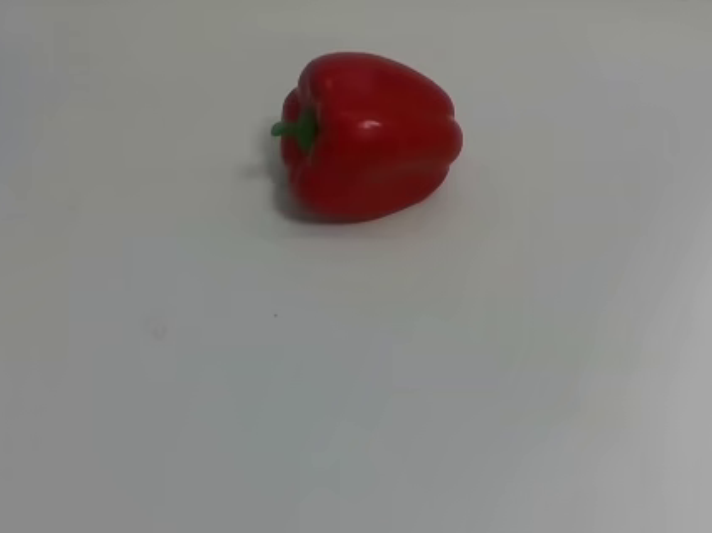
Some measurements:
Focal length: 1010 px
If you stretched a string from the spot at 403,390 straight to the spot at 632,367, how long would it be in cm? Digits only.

11.0

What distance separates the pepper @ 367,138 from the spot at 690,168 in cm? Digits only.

20.1

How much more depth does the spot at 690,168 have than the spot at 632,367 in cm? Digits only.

9.7

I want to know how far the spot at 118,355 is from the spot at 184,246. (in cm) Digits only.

7.5

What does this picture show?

A red bell pepper with a green stem lies on its side on a plain, pale surface.

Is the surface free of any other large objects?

Yes, nothing else of note is on it.

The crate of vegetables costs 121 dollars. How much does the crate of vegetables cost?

It costs 121 dollars.

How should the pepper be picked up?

Grip it gently around the middle of its body so it doesn't get squashed or roll away.

